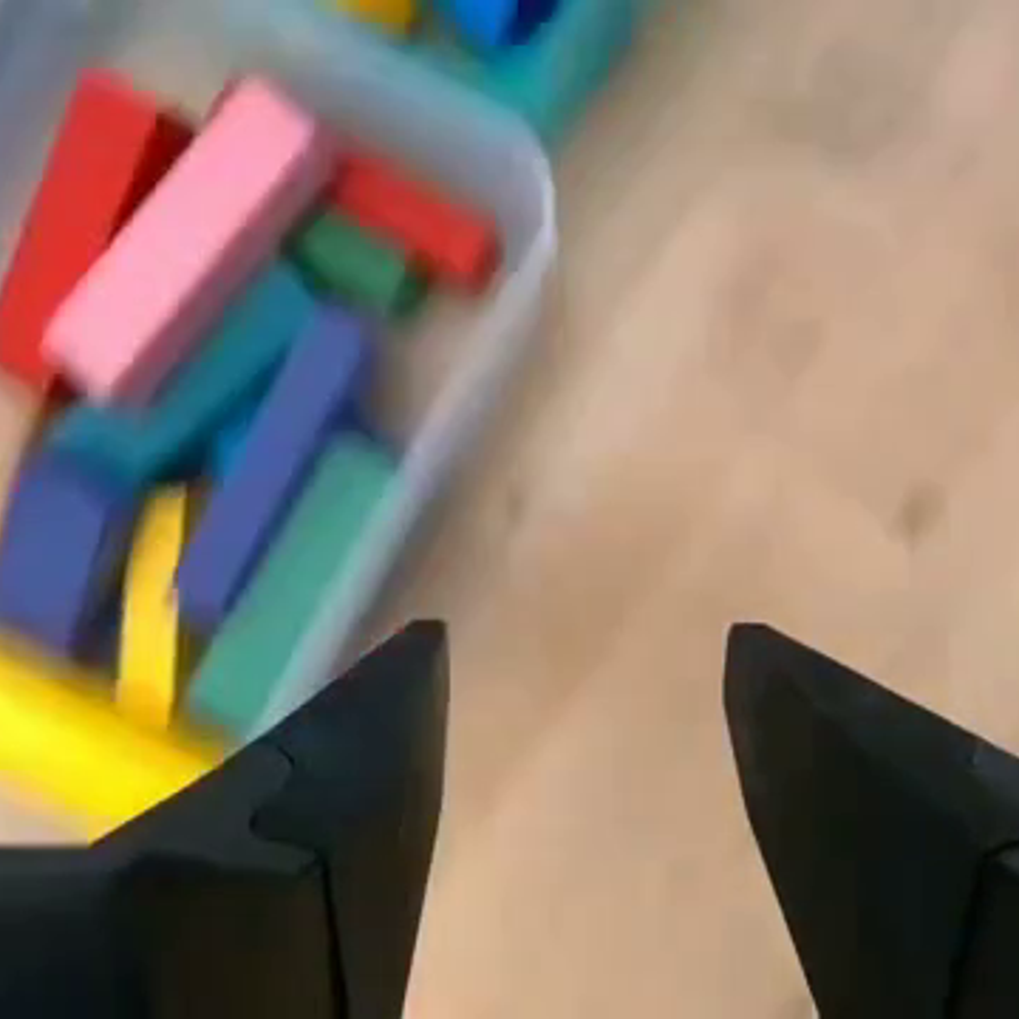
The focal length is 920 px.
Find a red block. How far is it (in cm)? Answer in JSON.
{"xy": [120, 140], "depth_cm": 20.4}
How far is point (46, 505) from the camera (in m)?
0.200
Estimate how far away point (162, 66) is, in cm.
23.8
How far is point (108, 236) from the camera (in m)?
0.205
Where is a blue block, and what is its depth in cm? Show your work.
Position in the image: (321, 377)
Edge pixels: (187, 620), (355, 318)
Size in the image = √((355 - 187)² + (620 - 318)²) = 346 px
True size ≈ 7.7 cm
Depth = focal length · true size / size in the image = 920 · 7.7 / 346 = 20.5 cm
